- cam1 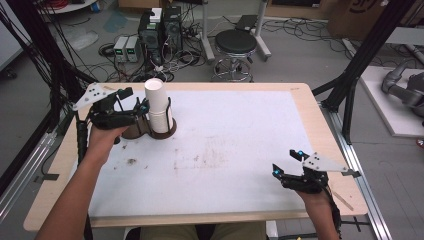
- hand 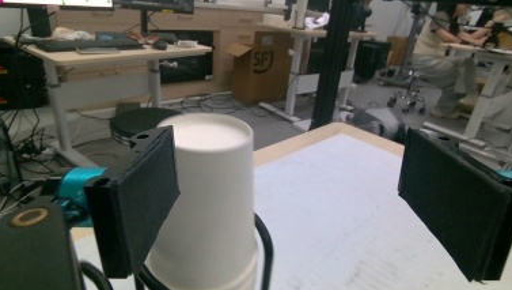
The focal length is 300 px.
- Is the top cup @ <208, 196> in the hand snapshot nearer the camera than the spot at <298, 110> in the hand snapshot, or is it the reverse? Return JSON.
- {"value": "top cup @ <208, 196> in the hand snapshot"}
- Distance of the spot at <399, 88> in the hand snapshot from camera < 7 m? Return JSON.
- {"value": true}
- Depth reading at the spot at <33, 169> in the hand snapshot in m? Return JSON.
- {"value_m": 1.57}
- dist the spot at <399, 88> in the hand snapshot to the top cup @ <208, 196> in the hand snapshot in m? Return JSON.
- {"value_m": 4.22}
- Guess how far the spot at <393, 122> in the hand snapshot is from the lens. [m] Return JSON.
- {"value_m": 1.99}
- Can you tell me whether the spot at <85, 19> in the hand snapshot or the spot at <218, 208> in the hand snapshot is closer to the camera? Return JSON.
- {"value": "spot at <218, 208> in the hand snapshot"}
